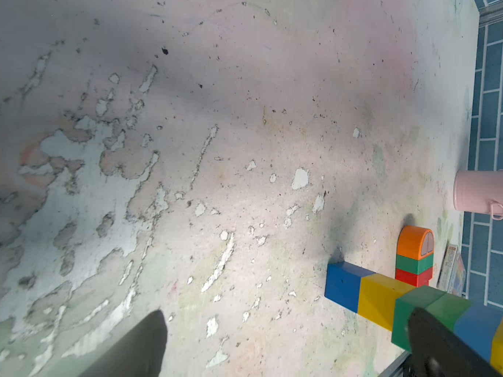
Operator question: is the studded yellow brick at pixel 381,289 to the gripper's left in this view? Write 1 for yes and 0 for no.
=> 0
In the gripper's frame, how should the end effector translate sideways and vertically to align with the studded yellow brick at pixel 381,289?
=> 0.083 m right, 0.095 m down
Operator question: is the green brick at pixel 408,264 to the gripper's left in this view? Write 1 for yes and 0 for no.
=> 0
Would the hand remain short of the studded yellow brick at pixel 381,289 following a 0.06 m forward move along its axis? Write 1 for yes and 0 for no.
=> 1
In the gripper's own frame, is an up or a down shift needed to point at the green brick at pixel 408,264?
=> down
